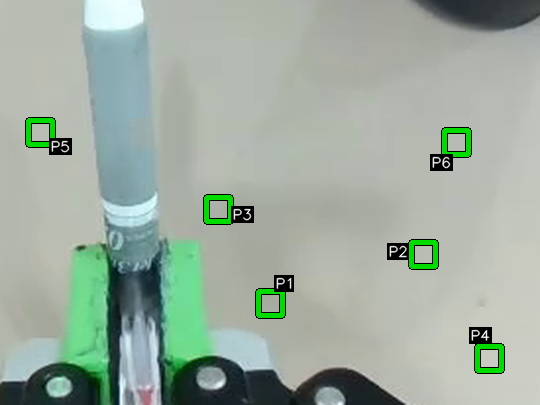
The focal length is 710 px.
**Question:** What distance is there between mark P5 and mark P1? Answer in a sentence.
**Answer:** Between mark P5 and mark P1, the distance is 9.4 centimetres.

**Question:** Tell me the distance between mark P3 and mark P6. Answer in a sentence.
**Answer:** Between mark P3 and mark P6, the distance is 8.4 centimetres.

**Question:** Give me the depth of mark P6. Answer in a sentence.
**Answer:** From the lens, mark P6 is about 23.9 centimetres away.

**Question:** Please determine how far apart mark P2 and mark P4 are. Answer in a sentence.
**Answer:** The distance from mark P2 to mark P4 is 4.6 centimetres.

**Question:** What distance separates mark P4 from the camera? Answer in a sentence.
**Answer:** The distance from the camera to mark P4 is 24.2 centimetres.

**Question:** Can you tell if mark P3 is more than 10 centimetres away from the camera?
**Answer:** Yep

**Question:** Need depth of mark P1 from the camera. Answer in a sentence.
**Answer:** The depth of mark P1 is 23.3 centimetres.

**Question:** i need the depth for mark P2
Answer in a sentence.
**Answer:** The camera's distance to mark P2 comes out to 23.9 centimetres.

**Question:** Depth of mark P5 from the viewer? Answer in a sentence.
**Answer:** Along the camera's viewing axis, mark P5 is 22.4 centimetres out.

